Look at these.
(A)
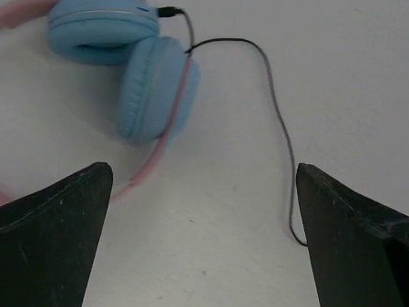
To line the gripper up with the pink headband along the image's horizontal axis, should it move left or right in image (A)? left
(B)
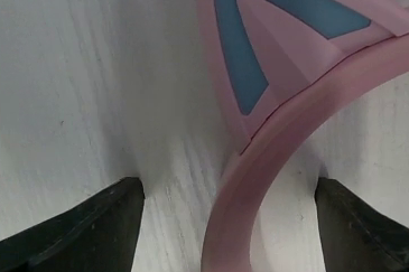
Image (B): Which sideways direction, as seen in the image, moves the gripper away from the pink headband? left
